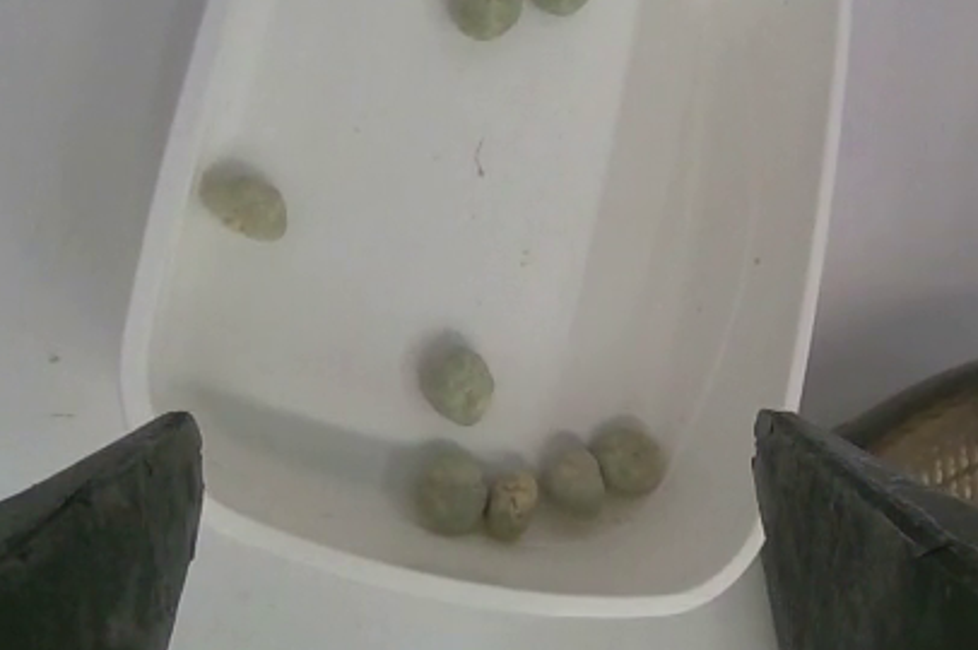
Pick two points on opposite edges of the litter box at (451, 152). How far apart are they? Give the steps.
Real span ≈ 27.8 cm
Edges: (184, 89), (820, 240)
Span in the image = √((820 - 184)² + (240 - 89)²) = 654 px
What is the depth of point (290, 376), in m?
0.40
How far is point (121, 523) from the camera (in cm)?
11.6
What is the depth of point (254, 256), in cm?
39.3
